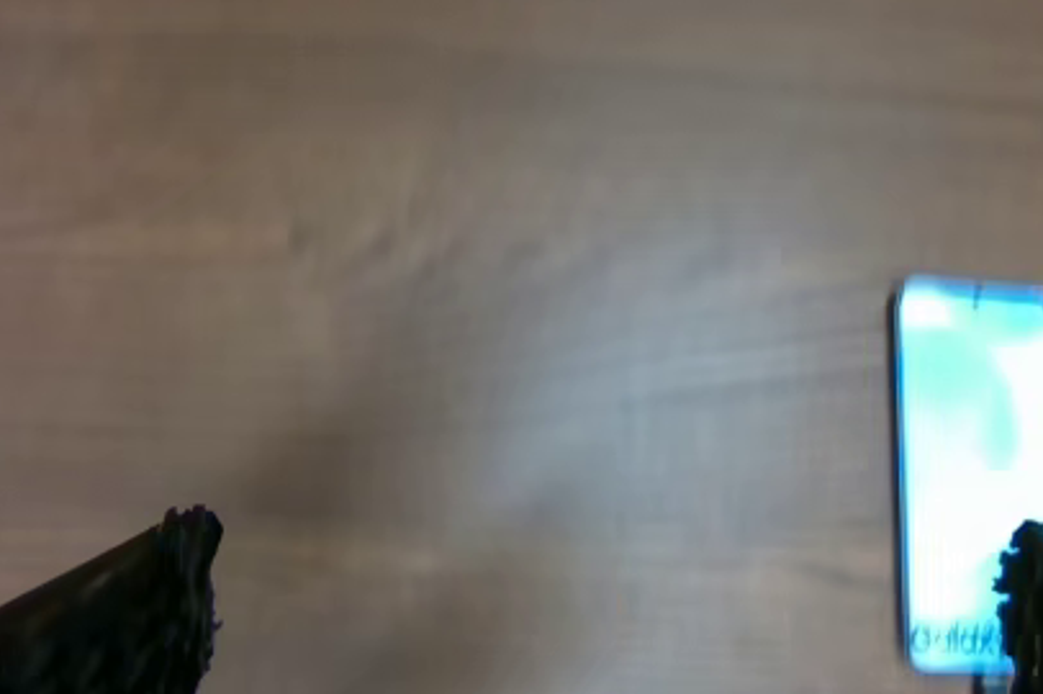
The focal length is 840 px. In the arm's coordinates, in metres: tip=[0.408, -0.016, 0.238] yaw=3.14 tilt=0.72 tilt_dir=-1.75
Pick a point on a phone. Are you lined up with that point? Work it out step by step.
Phone: at (980, 469)
Where the gripper would land if lowered straight down: (521, 516)
Gap right in the image ≈ 0.193 m
Gap up in the image ≈ 0.019 m
Image right, in the arm's axes = (cos(yaw), sin(yaw)) = (cos(3.14), sin(3.14)) = (-1.000, 0.002)
Image up, in the arm's axes = (-sin(yaw), cos(yaw)) = (-0.002, -1.000)
Move = gap right × image right + gap up × image up = 0.193 × (-1.000, 0.002) + 0.019 × (-0.002, -1.000) = (-0.193, -0.019) m
New position = tip + move = (0.408, -0.016) + (-0.193, -0.019) = (0.215, -0.035) m
Length of the move = √((-0.193)² + (-0.019)²) = 0.194 m
Lined up (within 0.02 m)? 0.194 ≥ 0.02, so no
